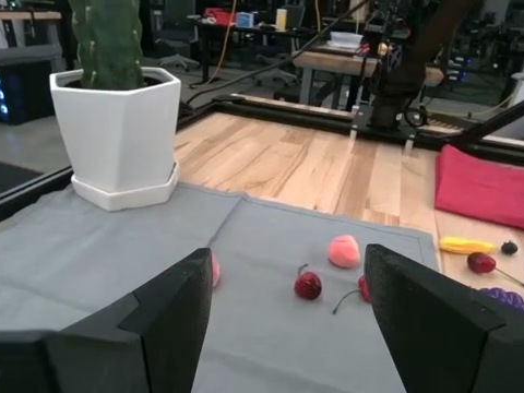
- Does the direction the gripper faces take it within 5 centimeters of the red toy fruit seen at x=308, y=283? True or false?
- false
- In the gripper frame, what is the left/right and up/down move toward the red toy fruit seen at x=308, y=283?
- right 0.035 meters and down 0.115 meters
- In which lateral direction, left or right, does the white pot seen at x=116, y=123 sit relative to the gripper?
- left
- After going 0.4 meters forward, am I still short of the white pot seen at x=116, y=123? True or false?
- false
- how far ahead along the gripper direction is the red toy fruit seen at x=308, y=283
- 0.164 meters
